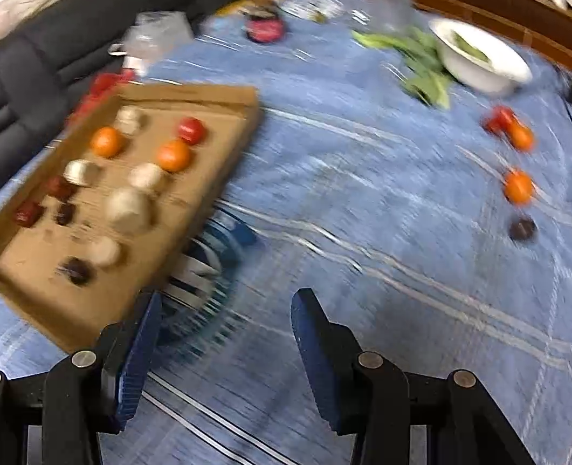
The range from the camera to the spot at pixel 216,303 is 23.3 centimetres.
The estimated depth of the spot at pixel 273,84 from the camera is 38.3 centimetres.
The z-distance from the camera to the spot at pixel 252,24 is 45.6 centimetres.
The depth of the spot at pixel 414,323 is 21.7 centimetres.
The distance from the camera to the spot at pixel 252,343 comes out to 21.5 centimetres.
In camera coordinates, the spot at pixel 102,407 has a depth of 6.0 centimetres.
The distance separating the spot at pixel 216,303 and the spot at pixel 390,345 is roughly 12.7 centimetres.
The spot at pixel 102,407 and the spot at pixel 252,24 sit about 54.4 centimetres from each other.
